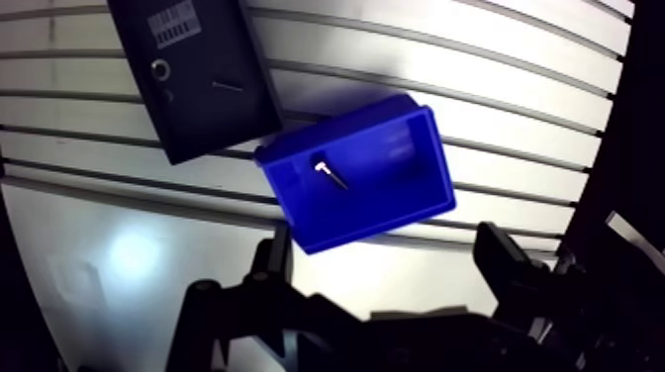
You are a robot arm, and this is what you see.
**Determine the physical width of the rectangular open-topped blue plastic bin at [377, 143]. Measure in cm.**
approx. 11.6 cm

